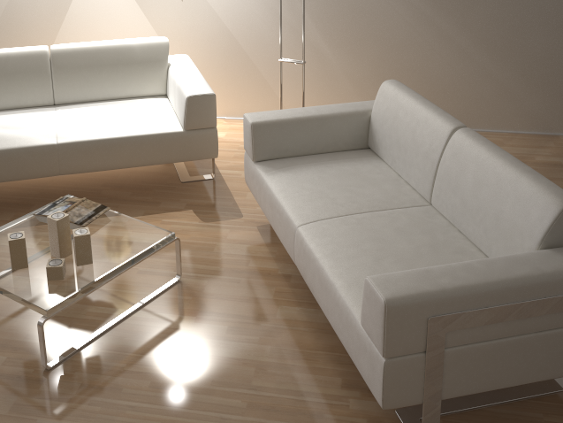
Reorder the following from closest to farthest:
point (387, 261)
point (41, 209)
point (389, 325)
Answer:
point (389, 325) < point (387, 261) < point (41, 209)

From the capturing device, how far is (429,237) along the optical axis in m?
3.14

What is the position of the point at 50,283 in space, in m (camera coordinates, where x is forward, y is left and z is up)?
(3.10, 0.91, -0.28)

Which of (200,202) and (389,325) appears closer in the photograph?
(389,325)

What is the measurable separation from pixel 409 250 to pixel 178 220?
1.49 meters

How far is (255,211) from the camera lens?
4.22 m

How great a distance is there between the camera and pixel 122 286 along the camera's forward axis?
3.56 meters

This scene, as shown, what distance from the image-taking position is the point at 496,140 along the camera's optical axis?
5.14 m

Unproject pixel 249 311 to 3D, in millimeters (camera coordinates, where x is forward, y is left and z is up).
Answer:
(3398, 138, -413)

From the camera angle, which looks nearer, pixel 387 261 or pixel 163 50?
pixel 387 261

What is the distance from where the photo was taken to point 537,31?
4.94 metres

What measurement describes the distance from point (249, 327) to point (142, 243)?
1.90ft

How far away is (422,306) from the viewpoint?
8.07 ft

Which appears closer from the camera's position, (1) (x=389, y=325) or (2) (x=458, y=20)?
(1) (x=389, y=325)

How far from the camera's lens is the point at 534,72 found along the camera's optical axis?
506cm

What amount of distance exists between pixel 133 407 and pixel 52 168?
1.71 m

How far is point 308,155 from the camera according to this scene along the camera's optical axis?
3.93 metres

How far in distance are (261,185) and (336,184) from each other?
38 centimetres

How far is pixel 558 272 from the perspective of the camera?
258 cm

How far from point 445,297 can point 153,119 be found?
2380 millimetres

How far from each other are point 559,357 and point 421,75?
9.24ft

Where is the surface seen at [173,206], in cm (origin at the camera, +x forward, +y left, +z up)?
(426, 59, 3)

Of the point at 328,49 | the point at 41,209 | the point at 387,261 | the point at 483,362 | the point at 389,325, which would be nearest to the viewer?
the point at 389,325
